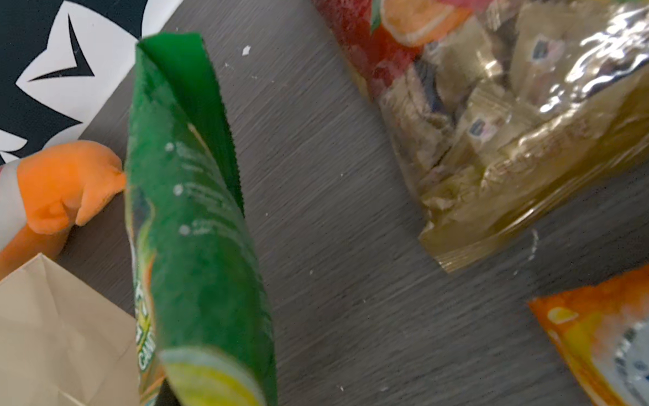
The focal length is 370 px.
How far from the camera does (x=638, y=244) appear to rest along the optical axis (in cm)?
16.7

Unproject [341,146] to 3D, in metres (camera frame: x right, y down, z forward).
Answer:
(0.007, -0.030, 0.221)

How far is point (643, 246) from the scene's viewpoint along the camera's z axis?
167 millimetres

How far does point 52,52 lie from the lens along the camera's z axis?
1.023ft

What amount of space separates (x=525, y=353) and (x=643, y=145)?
0.08 m

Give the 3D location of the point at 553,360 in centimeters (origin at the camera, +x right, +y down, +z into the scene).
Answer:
(8.4, 5.6, 16.8)

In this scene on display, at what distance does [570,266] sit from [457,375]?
0.196ft

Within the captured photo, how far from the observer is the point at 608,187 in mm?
174

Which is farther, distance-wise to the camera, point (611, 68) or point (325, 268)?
point (325, 268)

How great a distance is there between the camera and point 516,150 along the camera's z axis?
0.15 metres

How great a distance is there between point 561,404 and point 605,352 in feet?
0.10

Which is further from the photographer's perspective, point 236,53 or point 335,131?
point 236,53

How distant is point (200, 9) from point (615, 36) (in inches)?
11.15

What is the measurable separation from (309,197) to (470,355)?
10.5 cm

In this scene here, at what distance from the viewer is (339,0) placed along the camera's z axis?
0.19 m

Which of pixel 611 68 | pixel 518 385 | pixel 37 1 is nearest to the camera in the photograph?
pixel 611 68

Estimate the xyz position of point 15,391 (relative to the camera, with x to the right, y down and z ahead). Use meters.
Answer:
(-0.148, 0.086, 0.150)

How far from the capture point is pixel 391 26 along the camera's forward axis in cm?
17.1

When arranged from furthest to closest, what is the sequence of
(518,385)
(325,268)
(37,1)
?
(37,1)
(325,268)
(518,385)

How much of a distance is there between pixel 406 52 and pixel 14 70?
366 mm

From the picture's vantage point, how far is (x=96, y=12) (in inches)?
12.16

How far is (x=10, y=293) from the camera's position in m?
0.18

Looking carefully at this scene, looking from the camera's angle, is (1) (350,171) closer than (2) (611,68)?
No
